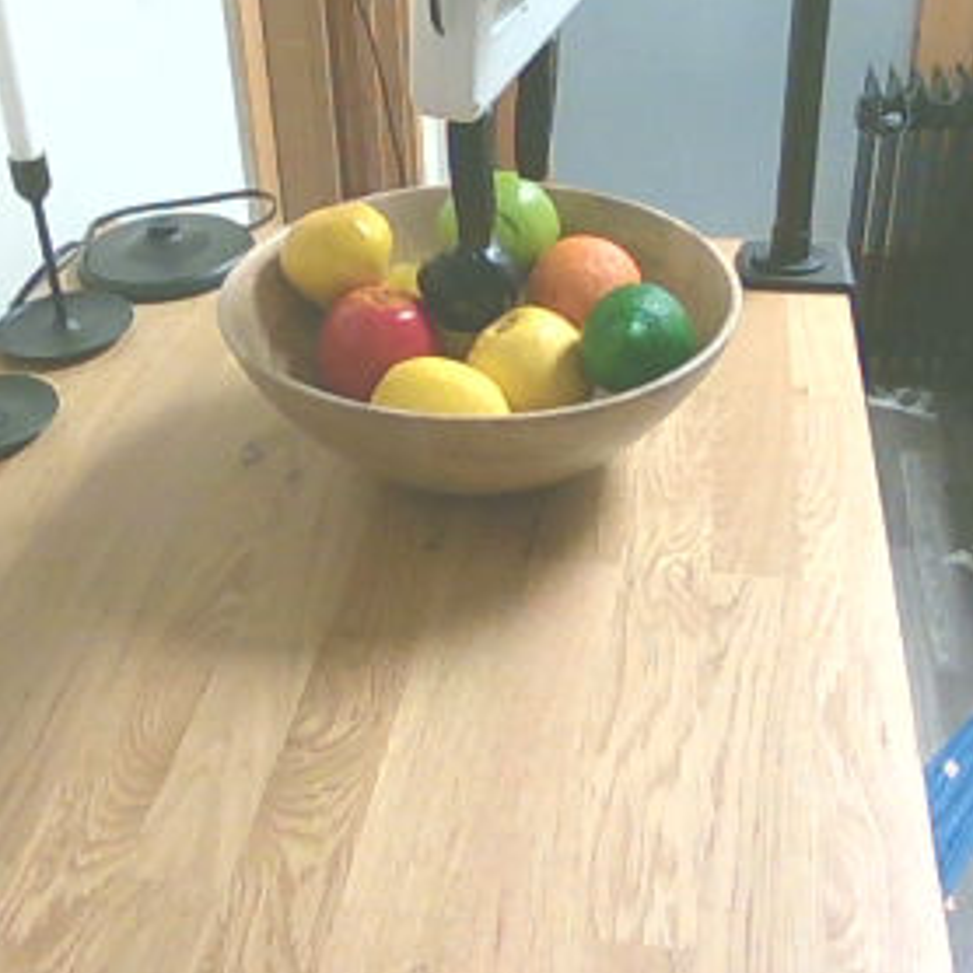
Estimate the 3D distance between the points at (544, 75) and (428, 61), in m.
0.154
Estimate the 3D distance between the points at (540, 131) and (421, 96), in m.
0.163
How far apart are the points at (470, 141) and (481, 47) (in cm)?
7.7
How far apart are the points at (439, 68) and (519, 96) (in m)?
0.159
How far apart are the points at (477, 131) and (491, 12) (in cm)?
7.6
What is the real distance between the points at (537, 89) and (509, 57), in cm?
10.6
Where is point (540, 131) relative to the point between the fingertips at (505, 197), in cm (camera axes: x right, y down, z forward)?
2.2, -4.2, 1.2
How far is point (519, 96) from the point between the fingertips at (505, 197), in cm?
6.2
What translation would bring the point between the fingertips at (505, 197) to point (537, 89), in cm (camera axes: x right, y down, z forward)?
1.9, -6.4, -0.3
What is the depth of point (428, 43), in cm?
67.8
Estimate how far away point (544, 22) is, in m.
0.762
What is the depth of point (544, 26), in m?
0.763
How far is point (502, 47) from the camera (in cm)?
70.7
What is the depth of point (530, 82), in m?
0.823
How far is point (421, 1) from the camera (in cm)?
67.1
